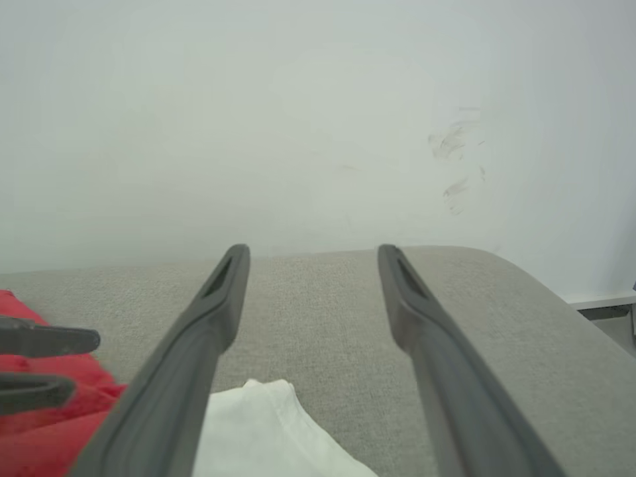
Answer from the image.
Is the spot at (324, 439) more than 50 cm from where the picture was taken?
[A] Yes
[B] No

B

how far is the spot at (324, 439) from the spot at (62, 149) in real life
[A] 182.9 cm
[B] 59.2 cm
[C] 104.1 cm

B

closest to cam between the spot at (79, 144) and the spot at (612, 209)?
[A] the spot at (79, 144)
[B] the spot at (612, 209)

A

which is nearer, the spot at (102, 74) or the spot at (35, 338)
[A] the spot at (35, 338)
[B] the spot at (102, 74)

A

Depth to the spot at (62, 149), please.
[A] 25.9 cm
[B] 13.2 cm
[C] 6.7 cm
[D] 50.8 cm

D

Work out how far the spot at (35, 338) is from the spot at (612, 209).
[A] 157.7 cm
[B] 271.5 cm
[C] 91.6 cm
[D] 53.2 cm

C

Roughly how far is the spot at (209, 194) from the spot at (79, 144) in the actual scene?
[A] 22.0 cm
[B] 12.8 cm

A

distance camera the spot at (209, 194)
[A] 56.8 cm
[B] 26.5 cm

A

